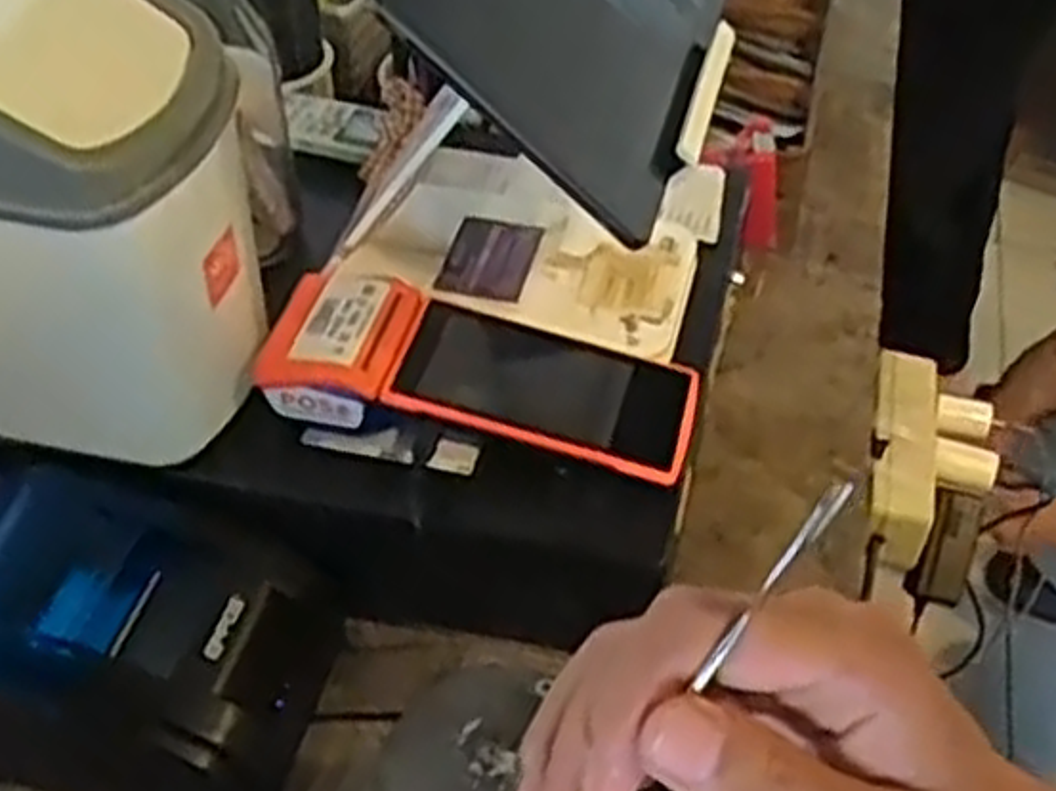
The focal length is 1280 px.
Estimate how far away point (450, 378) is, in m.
0.635
